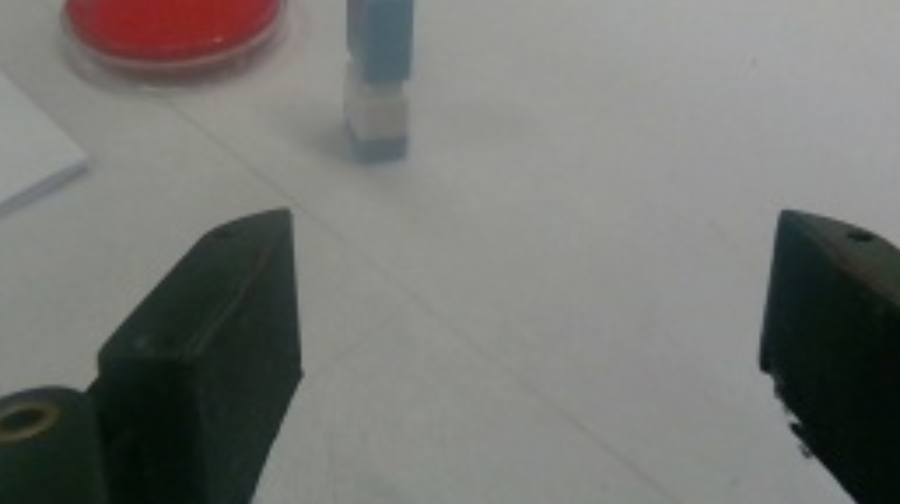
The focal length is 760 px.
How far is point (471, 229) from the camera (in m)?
0.229
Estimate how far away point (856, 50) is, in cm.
31.3
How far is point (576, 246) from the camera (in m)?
0.227
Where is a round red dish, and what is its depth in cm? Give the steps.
Position in the image: (173, 8)
Endpoints: (64, 10), (281, 10)
Apparent span = 281 − 64 = 217 px
Real span ≈ 7.6 cm
Depth = focal length × real span ÷ apparent span = 760 × 7.6 ÷ 217 = 26.6 cm
